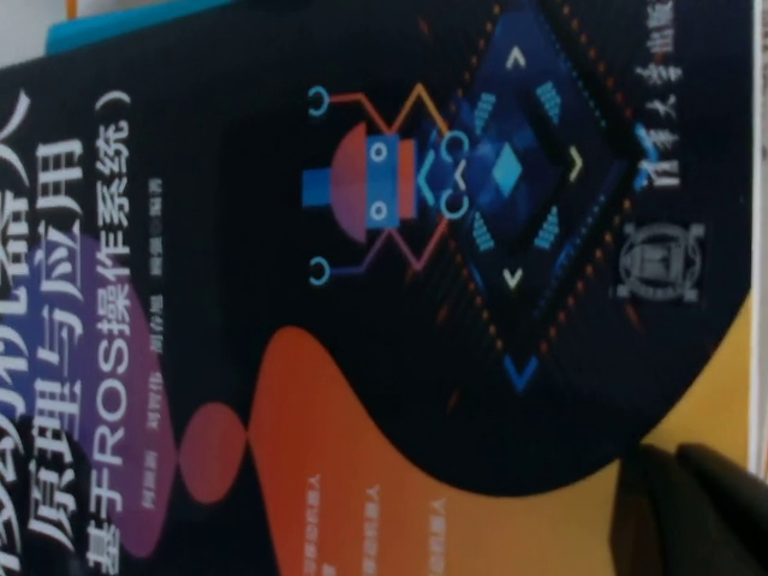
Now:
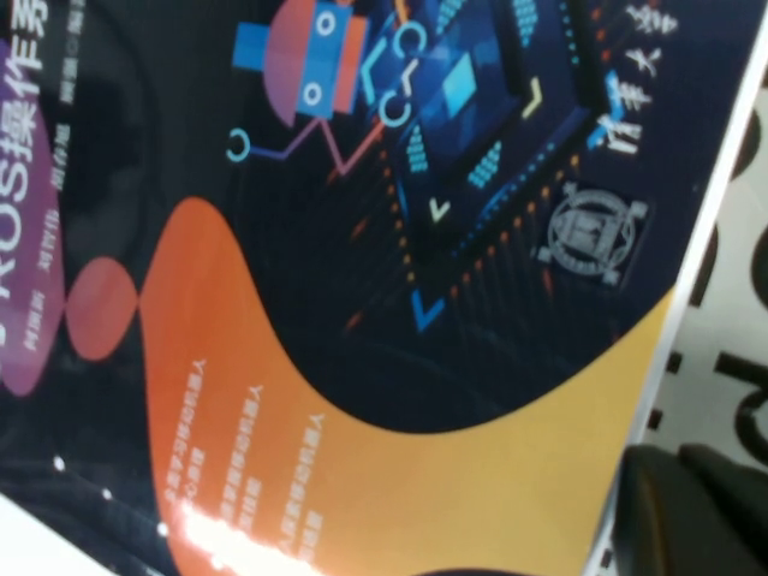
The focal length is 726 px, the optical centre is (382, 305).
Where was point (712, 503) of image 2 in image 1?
on the gripper
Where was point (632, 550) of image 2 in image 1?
on the gripper
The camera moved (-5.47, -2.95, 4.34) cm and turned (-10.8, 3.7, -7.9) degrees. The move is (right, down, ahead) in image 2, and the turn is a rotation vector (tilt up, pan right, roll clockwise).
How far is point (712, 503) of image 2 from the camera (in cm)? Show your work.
Match in image 1: it moves with the camera, so can't triangulate
Depth by eye: about 9.5 cm
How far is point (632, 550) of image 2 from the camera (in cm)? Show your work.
Match in image 1: it moves with the camera, so can't triangulate
Depth by eye: about 10.8 cm
